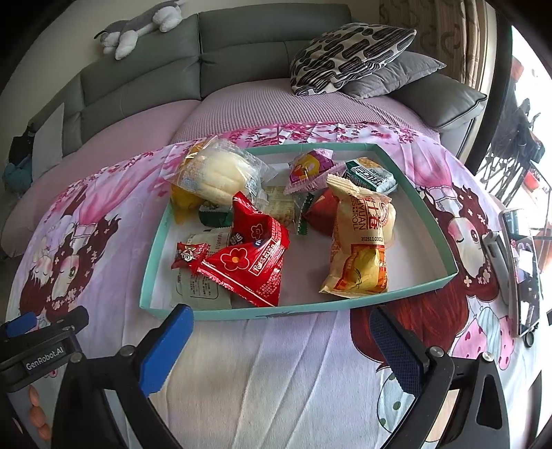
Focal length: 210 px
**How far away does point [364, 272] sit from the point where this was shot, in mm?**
146

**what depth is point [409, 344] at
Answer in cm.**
6.8

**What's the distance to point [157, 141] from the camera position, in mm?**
479

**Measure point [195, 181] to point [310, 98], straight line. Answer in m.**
0.460

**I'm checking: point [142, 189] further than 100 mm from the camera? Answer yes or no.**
Yes.

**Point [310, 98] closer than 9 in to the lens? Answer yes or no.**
No.

